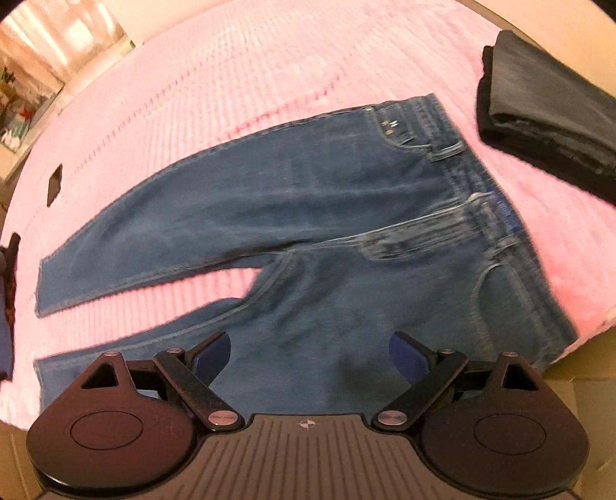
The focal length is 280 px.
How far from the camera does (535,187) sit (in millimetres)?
267

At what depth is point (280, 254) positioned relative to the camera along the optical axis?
0.302 meters

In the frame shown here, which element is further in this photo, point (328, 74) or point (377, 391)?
point (328, 74)

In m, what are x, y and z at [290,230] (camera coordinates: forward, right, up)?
(0.313, -0.014, 0.040)

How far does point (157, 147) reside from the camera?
0.443m

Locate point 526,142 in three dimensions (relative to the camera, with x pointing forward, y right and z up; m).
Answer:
(0.264, 0.308, 0.170)

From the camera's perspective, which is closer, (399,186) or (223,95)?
(399,186)

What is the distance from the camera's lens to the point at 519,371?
6.4 cm

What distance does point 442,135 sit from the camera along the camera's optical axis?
298mm

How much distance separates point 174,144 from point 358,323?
43.0cm

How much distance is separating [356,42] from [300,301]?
531mm

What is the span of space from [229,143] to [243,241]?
189 millimetres

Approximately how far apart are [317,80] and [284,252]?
33.2 centimetres

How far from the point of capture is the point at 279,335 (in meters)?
0.281

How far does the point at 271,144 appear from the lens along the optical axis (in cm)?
37.7

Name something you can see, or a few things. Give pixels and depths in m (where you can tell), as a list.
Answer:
- folded dark garment (547, 127)
- pink bedspread (231, 77): 0.467 m

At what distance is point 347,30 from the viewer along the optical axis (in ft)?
1.481

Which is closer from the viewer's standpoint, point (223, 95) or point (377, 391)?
point (377, 391)
